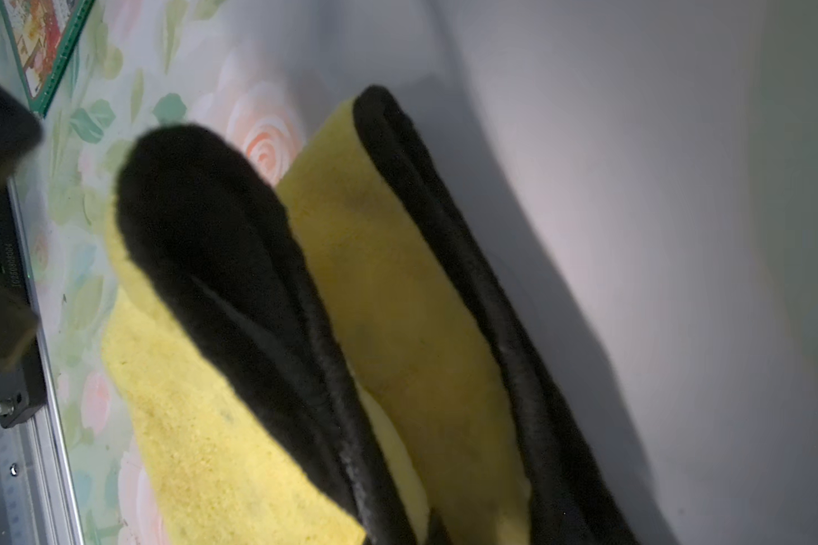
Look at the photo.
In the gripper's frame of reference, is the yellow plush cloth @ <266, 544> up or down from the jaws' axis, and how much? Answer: 4.3 cm down.
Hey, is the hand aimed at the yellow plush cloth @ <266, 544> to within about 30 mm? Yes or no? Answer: No.
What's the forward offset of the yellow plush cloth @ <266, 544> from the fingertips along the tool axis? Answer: 2.3 cm.
